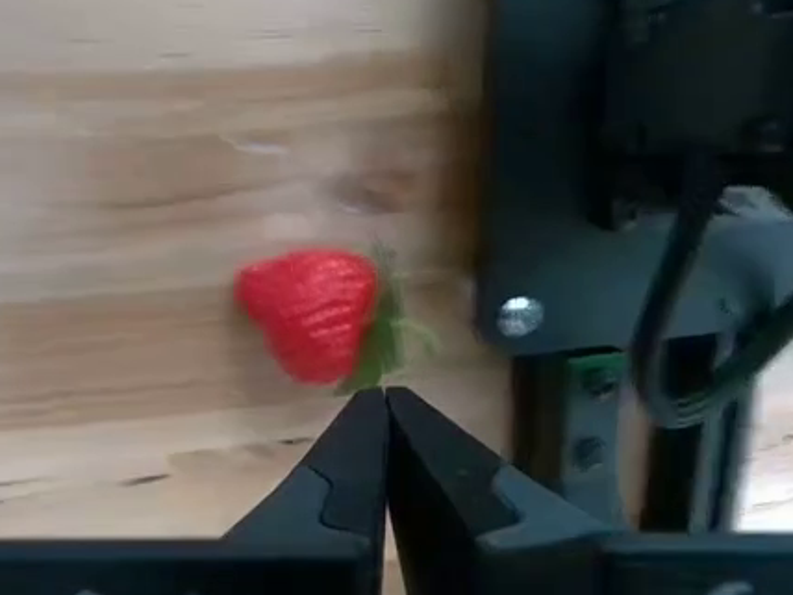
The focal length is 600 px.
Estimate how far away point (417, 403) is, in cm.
9.8
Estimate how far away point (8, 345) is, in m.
0.143
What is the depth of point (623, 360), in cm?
16.1
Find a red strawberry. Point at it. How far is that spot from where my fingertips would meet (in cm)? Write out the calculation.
Where the fingertips would meet: at (395, 412), depth ≈ 10.9 cm
Red strawberry: at (308, 290), depth ≈ 13.7 cm
Ahead = object depth - fingertip depth = 13.7 - 10.9 = 2.8 cm
Right of the fingertips ≈ -1.7 cm
Down from the fingertips ≈ -2.3 cm
Straight-line distance = √(ahead² + right² + down²) = √(2.8² + (-1.7)² + (-2.3)²) = 4.0 cm
